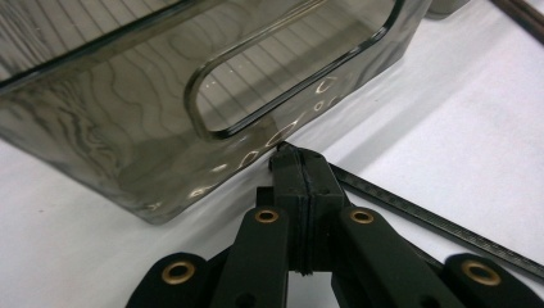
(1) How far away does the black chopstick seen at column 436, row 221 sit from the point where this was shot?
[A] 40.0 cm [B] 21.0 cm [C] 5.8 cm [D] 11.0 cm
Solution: D
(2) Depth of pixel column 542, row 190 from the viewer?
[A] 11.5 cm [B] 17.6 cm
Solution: A
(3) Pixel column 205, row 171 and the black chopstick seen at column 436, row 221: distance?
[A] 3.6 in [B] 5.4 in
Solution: A
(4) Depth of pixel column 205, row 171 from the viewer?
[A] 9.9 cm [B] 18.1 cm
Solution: A
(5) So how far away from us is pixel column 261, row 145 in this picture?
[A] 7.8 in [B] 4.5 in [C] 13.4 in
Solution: B
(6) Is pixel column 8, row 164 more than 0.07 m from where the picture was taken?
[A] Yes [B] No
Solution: A
